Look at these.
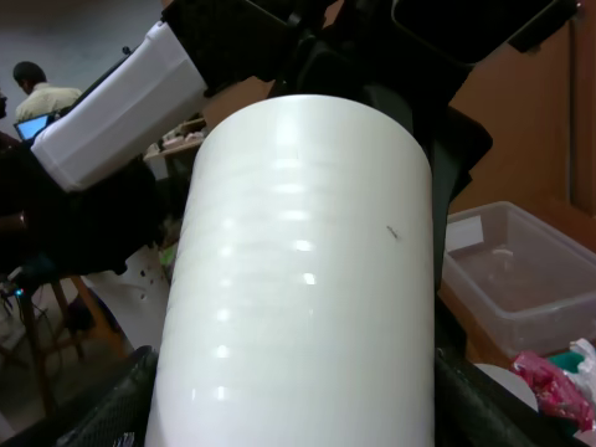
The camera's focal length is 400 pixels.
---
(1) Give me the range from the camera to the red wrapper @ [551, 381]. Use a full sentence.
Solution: The camera's distance to the red wrapper @ [551, 381] comes out to 470 mm.
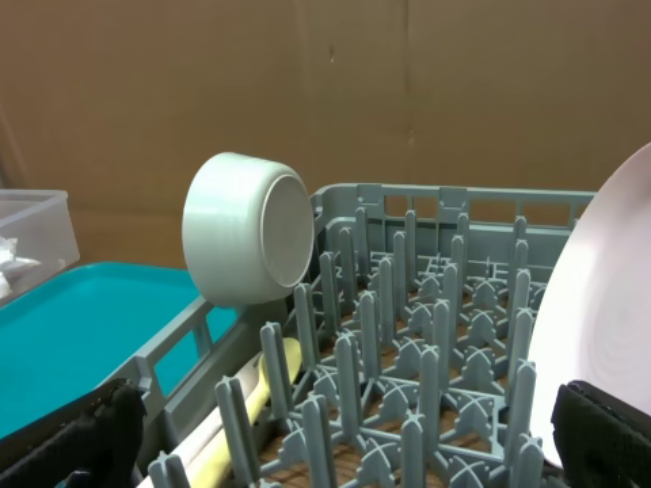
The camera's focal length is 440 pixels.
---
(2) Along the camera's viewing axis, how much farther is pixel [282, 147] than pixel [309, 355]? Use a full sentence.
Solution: The camera's distance to pixel [282, 147] is greater than its distance to pixel [309, 355] by 306 mm.
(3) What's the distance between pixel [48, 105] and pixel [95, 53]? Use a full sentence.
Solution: The vector from pixel [48, 105] to pixel [95, 53] has a length of 172 mm.
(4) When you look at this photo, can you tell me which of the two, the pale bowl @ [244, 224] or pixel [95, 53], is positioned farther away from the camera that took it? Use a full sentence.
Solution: Between the pale bowl @ [244, 224] and pixel [95, 53], the greater distance from the camera belongs to pixel [95, 53].
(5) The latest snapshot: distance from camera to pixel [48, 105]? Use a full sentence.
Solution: The z-distance from the camera to pixel [48, 105] is 825 mm.
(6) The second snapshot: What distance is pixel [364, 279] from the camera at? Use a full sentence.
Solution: The image puts pixel [364, 279] at a depth of 491 mm.
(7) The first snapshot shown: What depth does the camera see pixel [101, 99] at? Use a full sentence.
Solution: The camera sees pixel [101, 99] at a depth of 294 mm.
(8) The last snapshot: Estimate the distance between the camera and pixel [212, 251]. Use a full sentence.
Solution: From where the picture was taken, pixel [212, 251] is about 284 mm away.
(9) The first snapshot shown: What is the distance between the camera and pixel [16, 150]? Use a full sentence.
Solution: The camera depth at pixel [16, 150] is 330 mm.
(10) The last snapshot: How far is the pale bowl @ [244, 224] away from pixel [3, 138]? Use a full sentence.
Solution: The vector from the pale bowl @ [244, 224] to pixel [3, 138] has a length of 901 mm.
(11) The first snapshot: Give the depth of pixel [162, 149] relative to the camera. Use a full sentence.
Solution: Pixel [162, 149] sits 3157 mm from the camera.
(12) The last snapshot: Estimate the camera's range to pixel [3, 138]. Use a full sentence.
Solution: The camera's distance to pixel [3, 138] comes out to 920 mm.
